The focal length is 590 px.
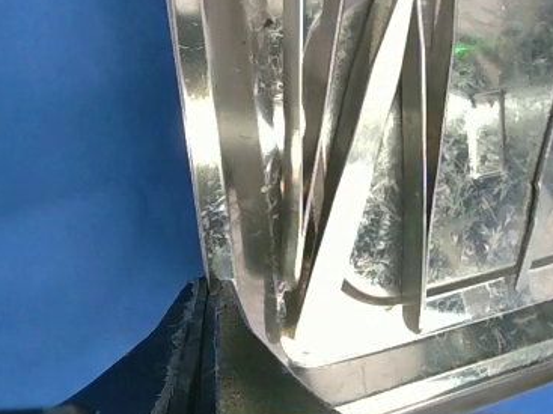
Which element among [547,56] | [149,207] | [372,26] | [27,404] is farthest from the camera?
[27,404]

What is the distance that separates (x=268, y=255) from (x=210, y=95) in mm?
44

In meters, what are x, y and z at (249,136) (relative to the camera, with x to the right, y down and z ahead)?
(-0.007, -0.017, 0.143)

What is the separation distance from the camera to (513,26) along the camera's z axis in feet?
0.544

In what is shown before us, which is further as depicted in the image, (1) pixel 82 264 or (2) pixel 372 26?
(1) pixel 82 264

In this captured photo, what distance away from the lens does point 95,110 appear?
18.0 centimetres

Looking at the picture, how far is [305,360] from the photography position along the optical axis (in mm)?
165

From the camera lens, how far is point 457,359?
183mm

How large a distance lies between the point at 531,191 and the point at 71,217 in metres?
0.147

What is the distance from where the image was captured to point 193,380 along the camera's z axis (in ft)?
0.274

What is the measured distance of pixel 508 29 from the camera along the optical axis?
0.166 meters

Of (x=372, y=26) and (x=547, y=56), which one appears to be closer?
(x=372, y=26)

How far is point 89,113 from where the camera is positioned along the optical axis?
0.180 m

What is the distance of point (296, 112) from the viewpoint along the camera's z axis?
14.5 cm

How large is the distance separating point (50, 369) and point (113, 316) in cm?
3.3

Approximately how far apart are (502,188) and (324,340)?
69 mm

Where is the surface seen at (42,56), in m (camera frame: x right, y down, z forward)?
(-0.069, -0.044, 0.168)

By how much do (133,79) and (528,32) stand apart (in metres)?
0.117

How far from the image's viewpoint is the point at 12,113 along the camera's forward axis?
0.172 m

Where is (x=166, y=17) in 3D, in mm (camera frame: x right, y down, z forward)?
(-33, -57, 174)

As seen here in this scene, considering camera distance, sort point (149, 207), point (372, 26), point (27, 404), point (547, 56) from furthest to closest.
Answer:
point (27, 404), point (149, 207), point (547, 56), point (372, 26)

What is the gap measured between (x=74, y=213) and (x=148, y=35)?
0.213 ft

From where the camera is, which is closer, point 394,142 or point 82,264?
point 394,142
